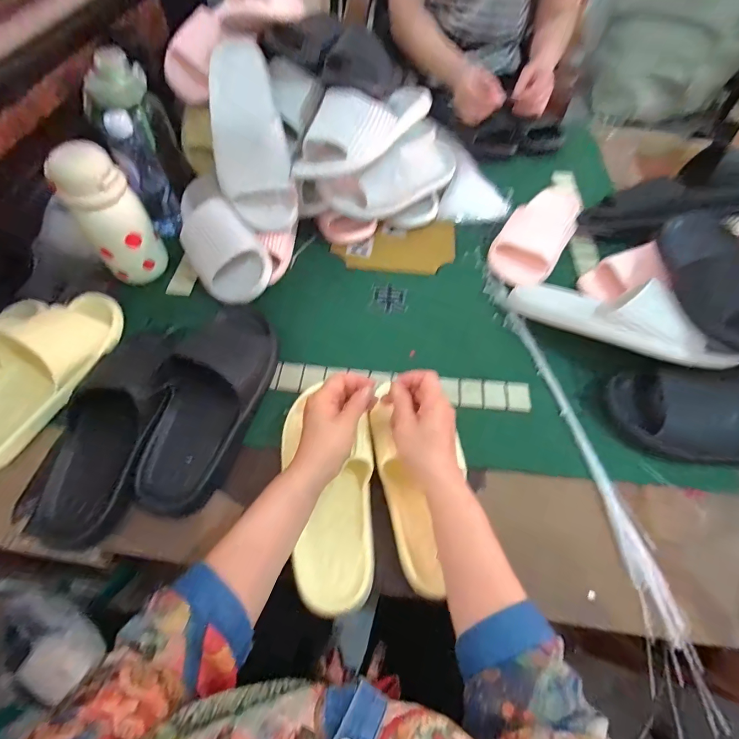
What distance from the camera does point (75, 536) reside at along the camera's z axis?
1.318 ft

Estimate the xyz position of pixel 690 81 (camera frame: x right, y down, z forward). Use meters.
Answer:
(1.561, -1.398, 1.871)

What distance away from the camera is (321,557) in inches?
15.69

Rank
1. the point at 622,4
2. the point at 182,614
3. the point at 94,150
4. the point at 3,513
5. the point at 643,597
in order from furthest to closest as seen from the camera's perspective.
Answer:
the point at 622,4 → the point at 94,150 → the point at 3,513 → the point at 643,597 → the point at 182,614

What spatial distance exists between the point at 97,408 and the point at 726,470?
74.0 centimetres

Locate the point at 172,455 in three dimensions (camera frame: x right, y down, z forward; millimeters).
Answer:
(-228, 100, 446)

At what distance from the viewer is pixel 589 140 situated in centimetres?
90.4

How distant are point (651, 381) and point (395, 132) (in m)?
0.482

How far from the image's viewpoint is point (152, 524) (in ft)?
1.369

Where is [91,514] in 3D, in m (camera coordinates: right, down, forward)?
(-0.298, 0.156, 0.412)

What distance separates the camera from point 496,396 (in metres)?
0.510

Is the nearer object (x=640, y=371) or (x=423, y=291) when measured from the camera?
(x=640, y=371)

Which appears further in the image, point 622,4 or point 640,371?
point 622,4

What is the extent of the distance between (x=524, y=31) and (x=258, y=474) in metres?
1.277

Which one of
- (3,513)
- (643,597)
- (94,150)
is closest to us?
(643,597)

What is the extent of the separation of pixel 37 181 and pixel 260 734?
70.6 cm

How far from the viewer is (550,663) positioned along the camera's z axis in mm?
286

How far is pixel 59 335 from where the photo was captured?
1.636 feet

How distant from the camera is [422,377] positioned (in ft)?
1.345

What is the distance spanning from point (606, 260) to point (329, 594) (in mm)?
603

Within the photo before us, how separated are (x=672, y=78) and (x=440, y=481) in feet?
8.562

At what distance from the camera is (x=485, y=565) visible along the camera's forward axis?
1.085 ft

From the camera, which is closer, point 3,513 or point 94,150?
point 3,513
